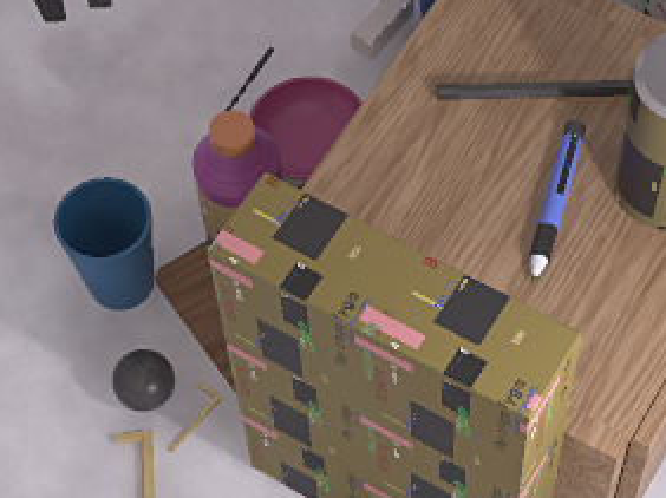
camera-to-marker at pixel [556, 197] distance (cm) = 107.6
camera-to-spot at pixel [305, 414] distance (cm) = 104.4
camera-to-spot at pixel [383, 175] distance (cm) = 110.4
camera-to-spot at pixel [405, 12] distance (cm) = 135.2
camera-to-spot at pixel [206, 234] distance (cm) = 126.8
camera-to-spot at pixel [605, 326] distance (cm) = 104.4
the spot at pixel [610, 492] or the spot at pixel [322, 17] in front = spot at pixel [610, 492]
true distance the marker at pixel [556, 197] to the spot at pixel [605, 326] (cm) = 8.8
